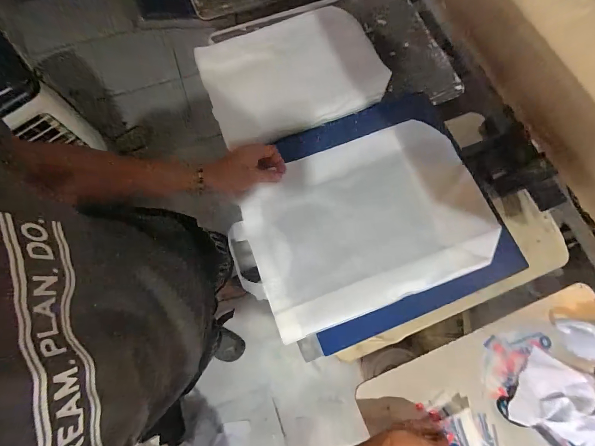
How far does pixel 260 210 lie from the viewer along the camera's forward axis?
53.7 cm

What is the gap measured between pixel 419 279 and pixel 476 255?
0.106 meters

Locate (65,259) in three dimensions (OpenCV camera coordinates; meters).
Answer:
(-0.193, 0.031, 0.262)

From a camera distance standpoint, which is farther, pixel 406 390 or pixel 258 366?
pixel 258 366

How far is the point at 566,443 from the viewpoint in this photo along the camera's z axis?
571 millimetres

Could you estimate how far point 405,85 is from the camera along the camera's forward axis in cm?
77.3

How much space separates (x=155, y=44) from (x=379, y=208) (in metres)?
0.954

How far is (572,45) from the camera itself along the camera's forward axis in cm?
14.9

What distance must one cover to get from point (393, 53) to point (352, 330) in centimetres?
69.3

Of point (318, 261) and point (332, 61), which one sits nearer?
point (318, 261)

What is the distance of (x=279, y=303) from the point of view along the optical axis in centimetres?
52.0

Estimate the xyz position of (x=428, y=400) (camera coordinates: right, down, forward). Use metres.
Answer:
(0.249, 0.339, 0.599)

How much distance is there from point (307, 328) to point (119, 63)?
3.720ft

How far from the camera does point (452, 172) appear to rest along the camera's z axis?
0.574 metres

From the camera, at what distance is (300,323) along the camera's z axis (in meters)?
0.514

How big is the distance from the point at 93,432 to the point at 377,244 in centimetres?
44.2

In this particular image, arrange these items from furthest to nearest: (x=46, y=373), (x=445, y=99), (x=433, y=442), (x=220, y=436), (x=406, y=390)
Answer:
(x=220, y=436) > (x=445, y=99) > (x=406, y=390) > (x=433, y=442) > (x=46, y=373)

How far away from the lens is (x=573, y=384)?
1.909 feet

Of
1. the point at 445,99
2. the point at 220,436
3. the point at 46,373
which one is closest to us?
the point at 46,373

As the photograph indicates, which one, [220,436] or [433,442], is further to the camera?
[220,436]

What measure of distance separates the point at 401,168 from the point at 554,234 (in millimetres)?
404

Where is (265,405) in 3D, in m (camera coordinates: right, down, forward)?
(-0.125, 0.721, 1.243)

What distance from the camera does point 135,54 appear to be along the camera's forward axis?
1.061m
